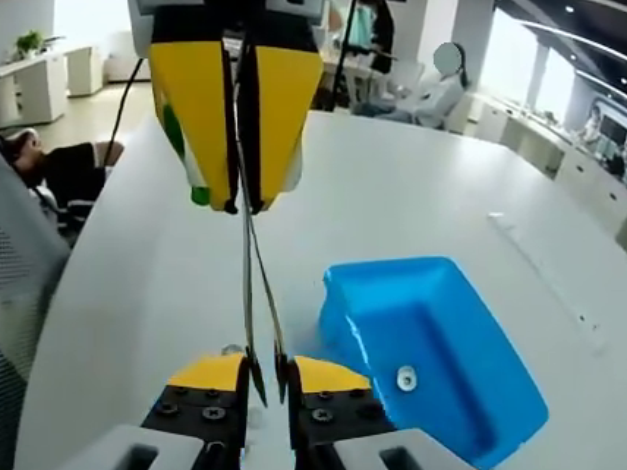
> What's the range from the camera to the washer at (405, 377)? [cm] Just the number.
20.6
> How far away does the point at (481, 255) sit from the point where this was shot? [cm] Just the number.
36.6
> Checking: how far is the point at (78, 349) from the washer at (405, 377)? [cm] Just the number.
23.8
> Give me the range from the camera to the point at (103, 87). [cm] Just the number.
323.4
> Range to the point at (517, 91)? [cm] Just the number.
383.2
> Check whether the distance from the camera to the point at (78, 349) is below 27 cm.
yes
